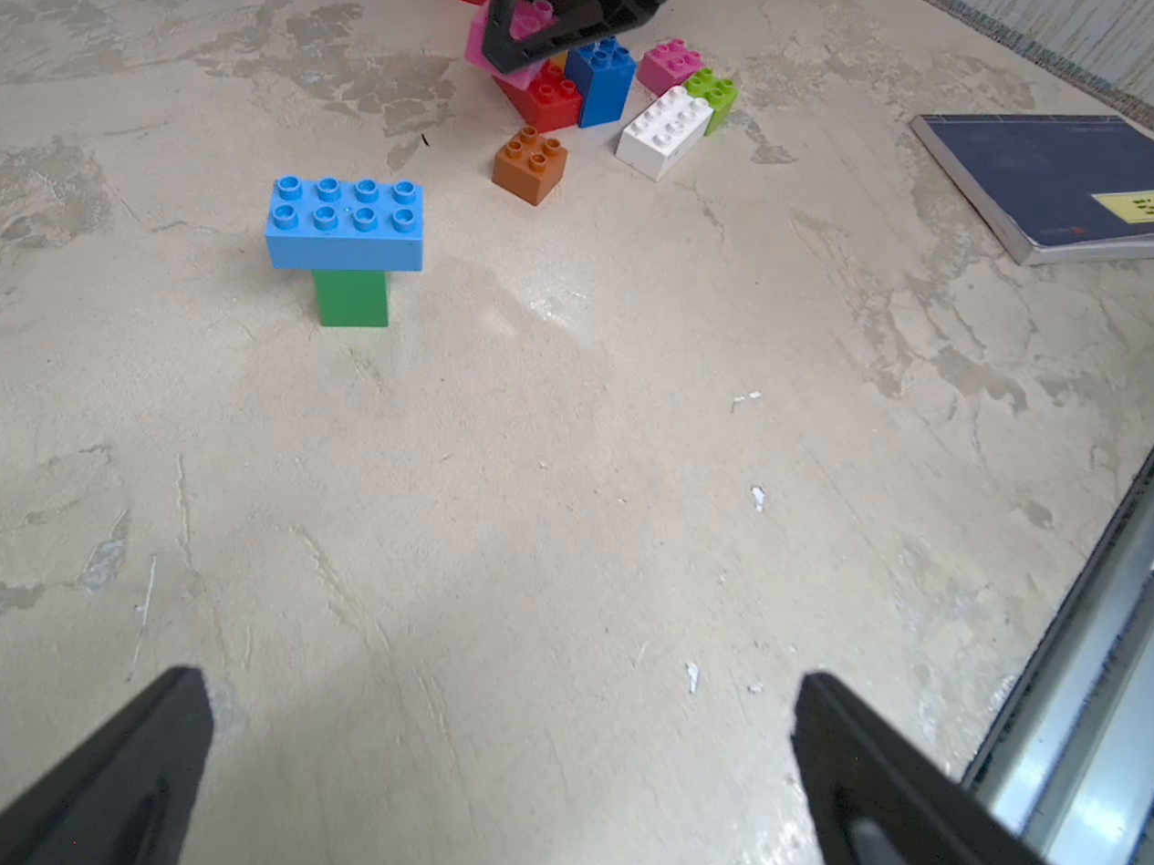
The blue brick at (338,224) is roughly 0.04 m across.
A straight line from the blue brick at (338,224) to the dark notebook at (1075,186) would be 0.47 m long.
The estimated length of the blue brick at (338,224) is 0.06 m.
